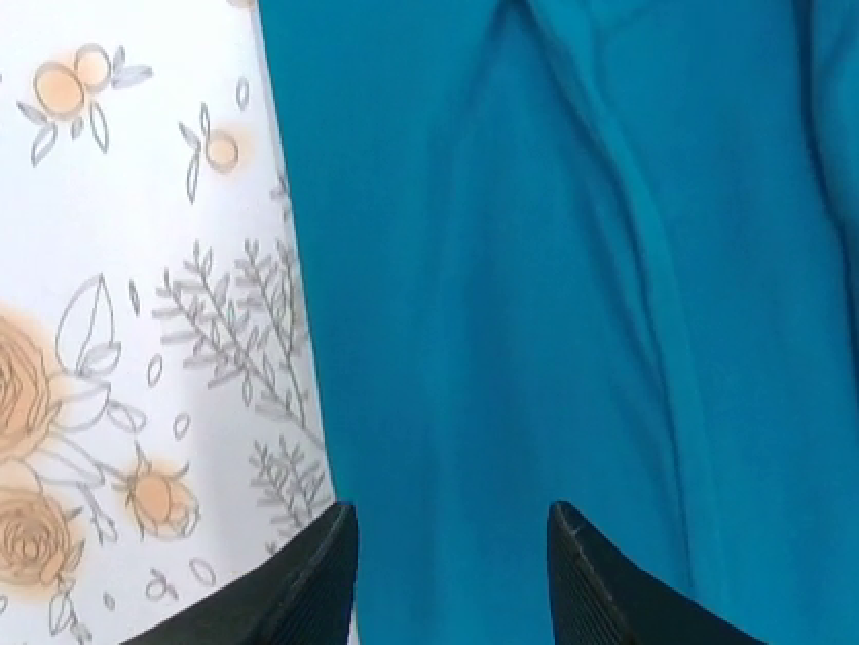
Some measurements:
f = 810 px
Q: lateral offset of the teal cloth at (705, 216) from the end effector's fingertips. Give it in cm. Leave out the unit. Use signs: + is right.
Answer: +6
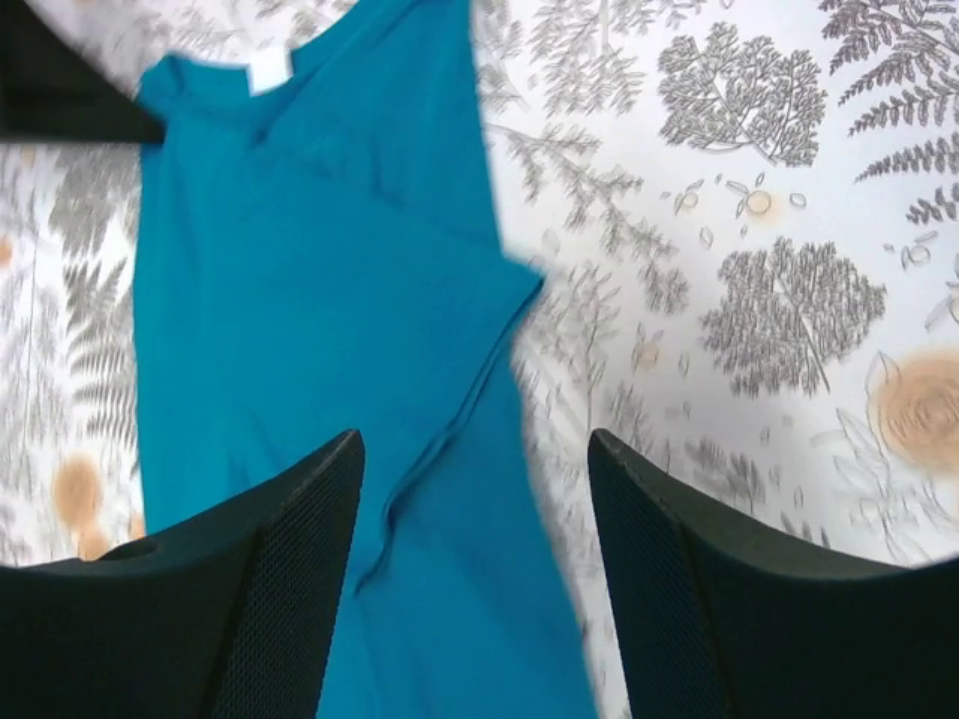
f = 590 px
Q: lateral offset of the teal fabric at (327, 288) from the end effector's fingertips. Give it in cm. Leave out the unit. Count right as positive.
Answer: -7
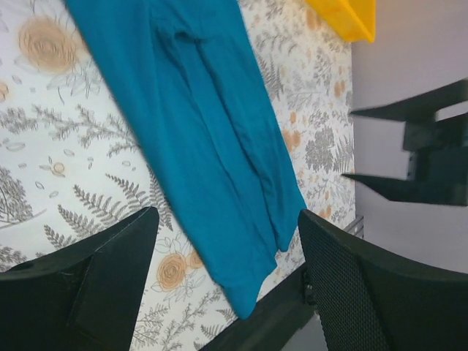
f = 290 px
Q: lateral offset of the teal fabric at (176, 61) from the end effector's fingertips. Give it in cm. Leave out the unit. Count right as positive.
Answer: -5
